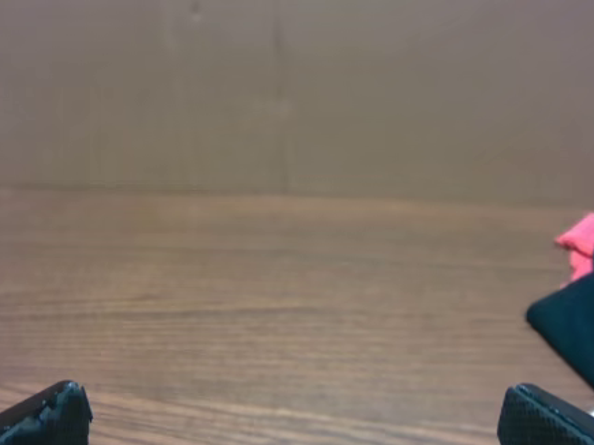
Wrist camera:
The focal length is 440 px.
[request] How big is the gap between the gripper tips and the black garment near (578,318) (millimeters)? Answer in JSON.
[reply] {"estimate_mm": 356}
